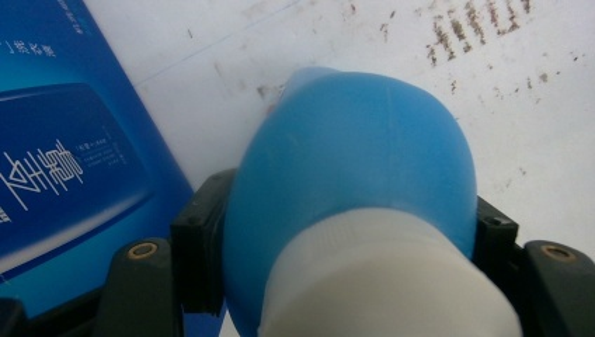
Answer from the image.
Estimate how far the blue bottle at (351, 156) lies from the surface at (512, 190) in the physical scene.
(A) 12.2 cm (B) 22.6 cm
(B)
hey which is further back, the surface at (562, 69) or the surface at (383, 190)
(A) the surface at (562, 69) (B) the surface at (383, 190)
(A)
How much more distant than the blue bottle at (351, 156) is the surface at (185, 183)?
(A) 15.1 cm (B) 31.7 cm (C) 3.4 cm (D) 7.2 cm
(A)
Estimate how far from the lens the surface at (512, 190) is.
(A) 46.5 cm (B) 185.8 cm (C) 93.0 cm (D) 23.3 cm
(D)
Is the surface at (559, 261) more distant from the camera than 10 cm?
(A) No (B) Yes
(A)
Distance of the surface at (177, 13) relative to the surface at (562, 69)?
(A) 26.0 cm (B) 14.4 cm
(A)
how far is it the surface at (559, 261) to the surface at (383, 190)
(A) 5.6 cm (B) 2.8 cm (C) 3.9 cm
(C)
